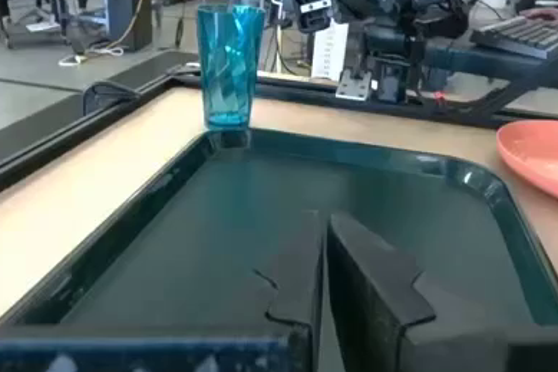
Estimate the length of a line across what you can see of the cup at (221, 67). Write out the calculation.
Real size ≈ 7.6 cm
Endpoints: (201, 67), (256, 67)
Apparent size = 256 - 201 = 55 px
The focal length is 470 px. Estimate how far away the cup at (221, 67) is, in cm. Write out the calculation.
Depth = focal length · real size / apparent size = 470 · 7.6 / 55 = 64.9 cm
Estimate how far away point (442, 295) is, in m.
0.067
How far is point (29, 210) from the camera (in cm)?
43.7
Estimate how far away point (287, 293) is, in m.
0.067
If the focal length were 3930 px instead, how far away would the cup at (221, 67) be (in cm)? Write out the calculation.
Depth = focal length · real size / apparent size = 3930 · 7.6 / 55 = 543.1 cm
